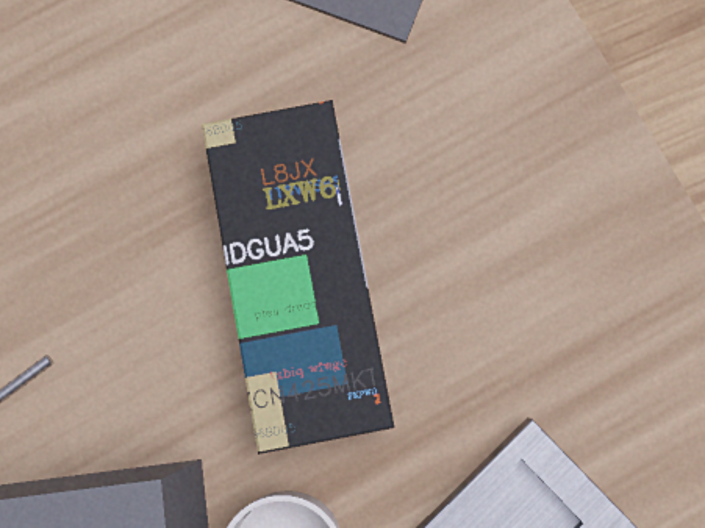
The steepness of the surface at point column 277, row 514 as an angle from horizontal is 0 deg.
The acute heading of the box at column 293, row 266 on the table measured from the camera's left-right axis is 79 deg.
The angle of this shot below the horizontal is 84 deg.
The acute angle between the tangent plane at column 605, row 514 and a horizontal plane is 0 deg.
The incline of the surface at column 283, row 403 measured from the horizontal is 0 deg.
